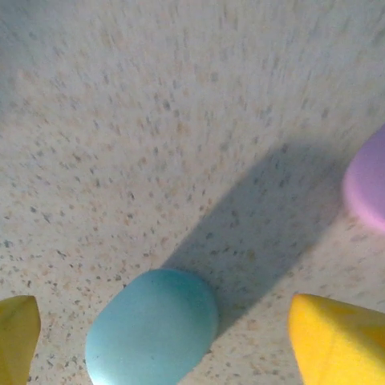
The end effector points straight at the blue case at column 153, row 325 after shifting 0.3 centimeters to the left and 2.7 centimeters down.
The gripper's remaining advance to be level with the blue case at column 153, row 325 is 1.9 centimeters.
